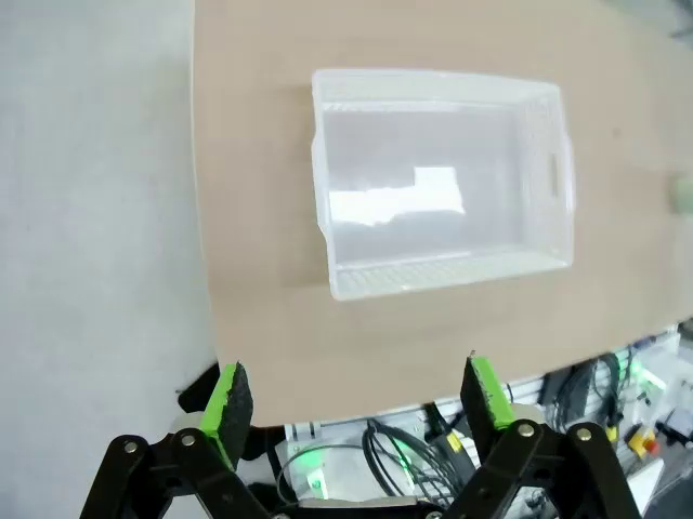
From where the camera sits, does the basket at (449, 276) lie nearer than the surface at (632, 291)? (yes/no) Yes
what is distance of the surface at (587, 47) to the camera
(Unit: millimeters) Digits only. 457
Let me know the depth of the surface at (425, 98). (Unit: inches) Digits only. 16.3
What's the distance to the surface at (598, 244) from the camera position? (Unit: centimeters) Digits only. 51.0
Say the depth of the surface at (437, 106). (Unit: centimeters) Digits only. 42.7
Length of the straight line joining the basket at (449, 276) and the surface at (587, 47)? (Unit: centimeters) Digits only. 44.3
